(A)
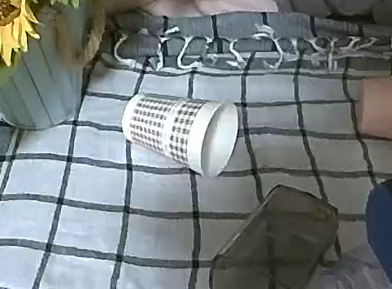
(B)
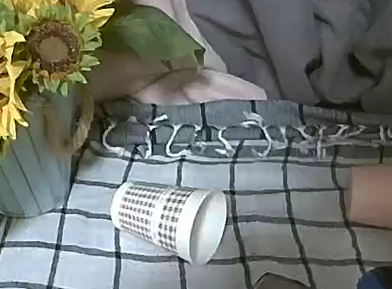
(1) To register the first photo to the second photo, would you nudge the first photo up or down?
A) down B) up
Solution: A) down
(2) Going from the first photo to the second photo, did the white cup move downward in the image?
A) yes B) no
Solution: A) yes
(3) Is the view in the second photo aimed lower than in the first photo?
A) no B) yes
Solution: A) no
